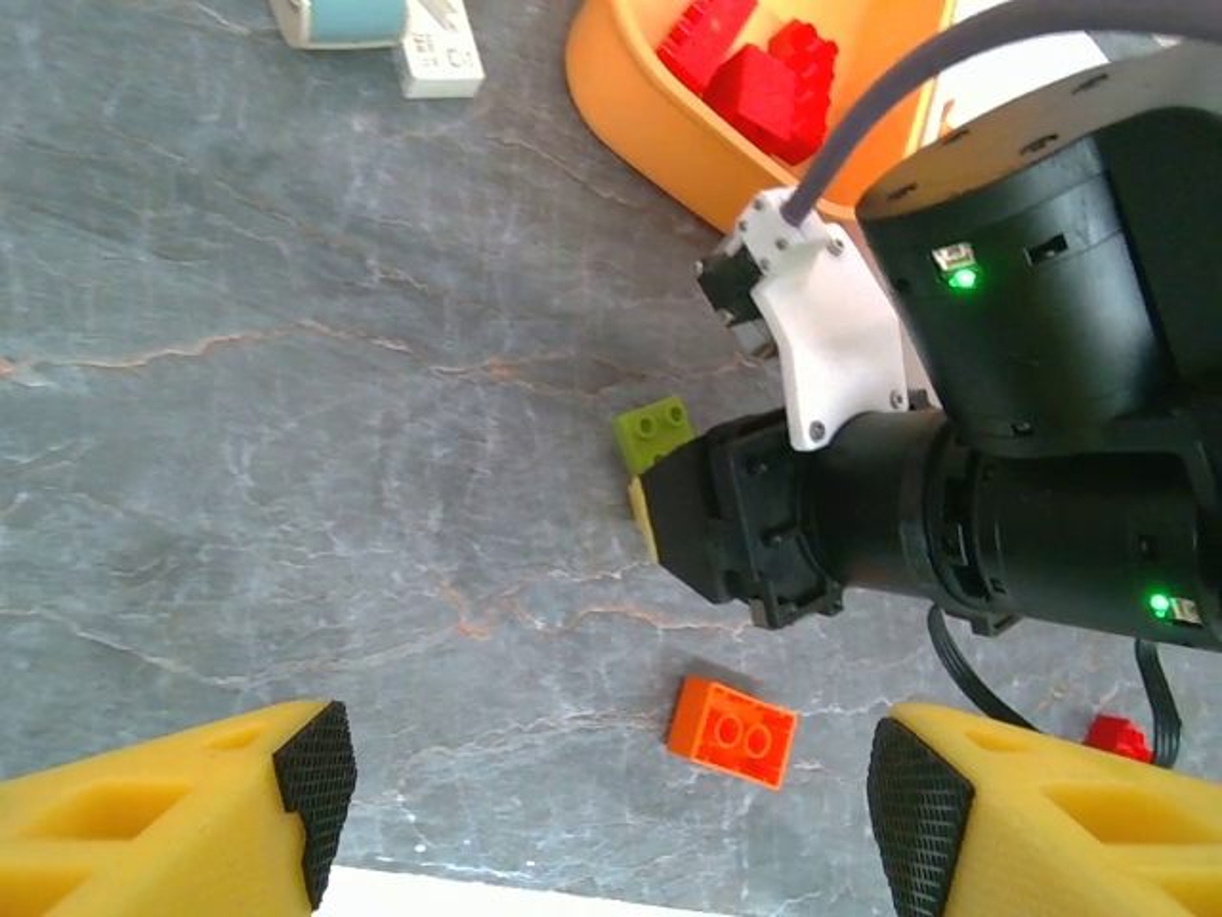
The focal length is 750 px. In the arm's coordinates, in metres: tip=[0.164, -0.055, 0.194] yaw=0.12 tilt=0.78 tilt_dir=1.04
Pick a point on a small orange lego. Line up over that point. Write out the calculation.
Small orange lego: pixel (722, 730)
Spot straight below the gripper: (333, 631)
Offset right in the picture: about 0.153 m
Offset up in the picture: about -0.047 m
Picture right, in the arm's axes = (cos(yaw), sin(yaw)) = (cos(0.12), sin(0.12)) = (0.993, 0.120)
Picture up, in the arm's axes = (-sin(yaw), cos(yaw)) = (-0.120, 0.993)
Move = offset right * picture right + offset up * picture up = 0.153 * (0.993, 0.120) + (-0.047) * (-0.120, 0.993) = (0.158, -0.028) m
Goal = tip + move = (0.164, -0.055) + (0.158, -0.028) = (0.322, -0.083) m
Length of the move = sqrt(0.158^2 + (-0.028)^2) = 0.160 m
Already lined up (within 0.02 m)? 0.160 >= 0.02, so no
